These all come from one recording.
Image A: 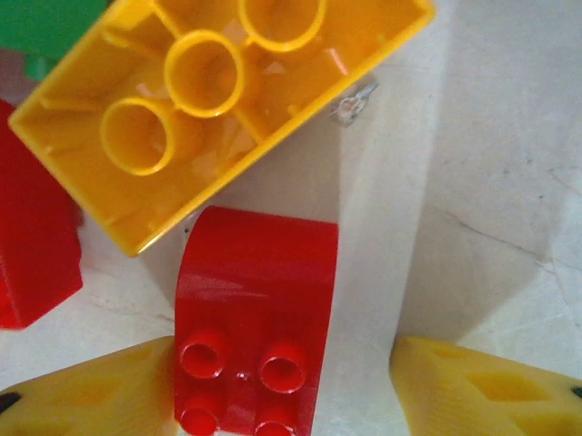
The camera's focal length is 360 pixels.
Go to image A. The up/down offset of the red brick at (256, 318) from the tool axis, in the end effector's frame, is 0.023 metres up.
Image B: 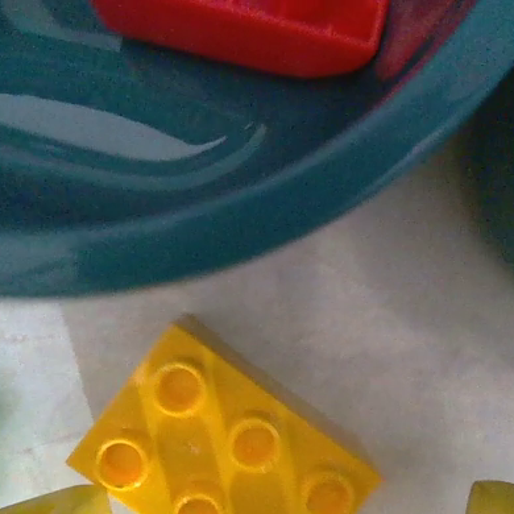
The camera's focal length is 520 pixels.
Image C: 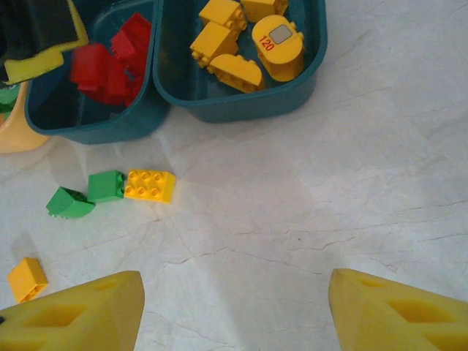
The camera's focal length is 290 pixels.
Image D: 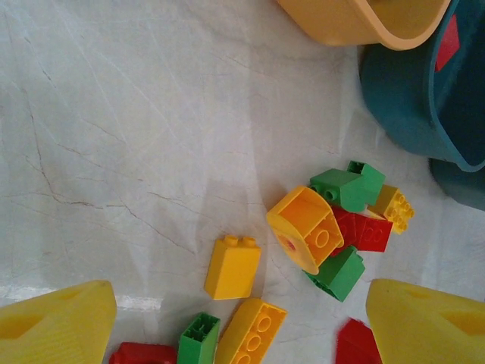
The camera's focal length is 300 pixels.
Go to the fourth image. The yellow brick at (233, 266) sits 0.204 metres from the camera.
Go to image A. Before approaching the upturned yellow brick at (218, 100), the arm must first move 0.013 metres to the left and 0.064 metres up.
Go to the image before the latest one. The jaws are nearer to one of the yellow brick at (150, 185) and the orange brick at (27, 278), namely the yellow brick.
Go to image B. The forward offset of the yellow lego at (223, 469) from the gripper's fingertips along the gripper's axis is 0.010 metres.
